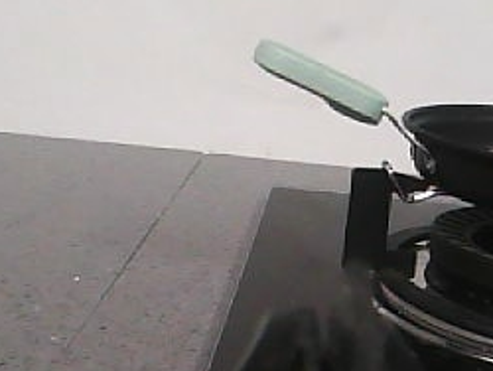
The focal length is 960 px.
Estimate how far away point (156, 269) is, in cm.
49.6
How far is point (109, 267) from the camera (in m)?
0.493
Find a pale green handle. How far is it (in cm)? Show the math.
Pixel: (359, 101)
Opposite edges: (257, 50), (384, 114)
Size in pixels = sqrt((384 - 257)^2 + (114 - 50)^2) = 142 px
Physical size: about 6.2 cm
Depth = focal length * physical size / size in pixels = 960 * 6.2 / 142 = 41.9 cm
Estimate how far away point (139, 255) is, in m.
0.517
